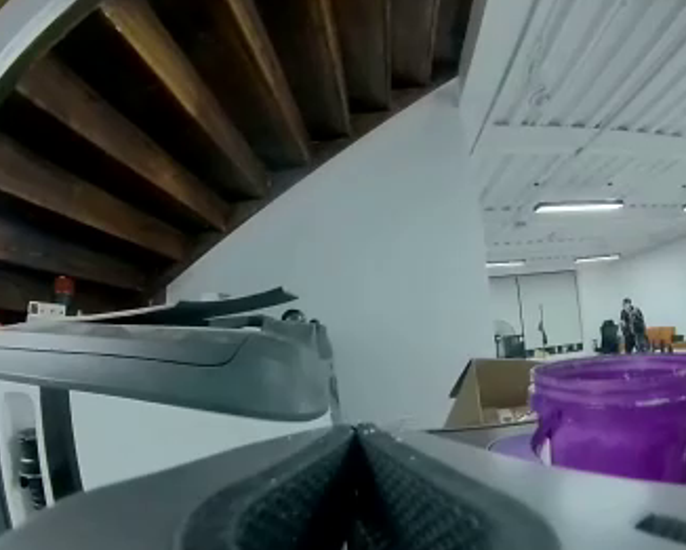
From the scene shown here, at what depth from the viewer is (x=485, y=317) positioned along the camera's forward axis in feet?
5.220

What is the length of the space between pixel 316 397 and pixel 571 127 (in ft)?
10.069

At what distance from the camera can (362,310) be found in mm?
1591

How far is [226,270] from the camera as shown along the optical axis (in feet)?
5.335

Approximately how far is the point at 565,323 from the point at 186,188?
5667mm

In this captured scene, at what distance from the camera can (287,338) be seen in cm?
42.5

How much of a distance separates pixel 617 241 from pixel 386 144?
4644 mm

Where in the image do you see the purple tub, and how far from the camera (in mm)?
[621,414], 170 mm

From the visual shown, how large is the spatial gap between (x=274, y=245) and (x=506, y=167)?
253.4 cm

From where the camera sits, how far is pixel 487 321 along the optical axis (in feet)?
5.212

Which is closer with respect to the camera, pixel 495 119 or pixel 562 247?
pixel 495 119

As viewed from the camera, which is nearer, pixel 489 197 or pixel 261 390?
pixel 261 390

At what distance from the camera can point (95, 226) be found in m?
1.023

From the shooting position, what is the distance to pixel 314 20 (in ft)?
3.016

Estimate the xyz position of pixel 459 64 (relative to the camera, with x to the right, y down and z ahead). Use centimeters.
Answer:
(67.8, -123.1, 159.0)

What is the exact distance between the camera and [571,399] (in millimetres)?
202

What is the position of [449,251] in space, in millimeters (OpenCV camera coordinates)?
(560, -122, 1621)

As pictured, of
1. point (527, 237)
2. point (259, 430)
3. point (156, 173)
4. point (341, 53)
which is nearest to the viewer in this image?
point (259, 430)
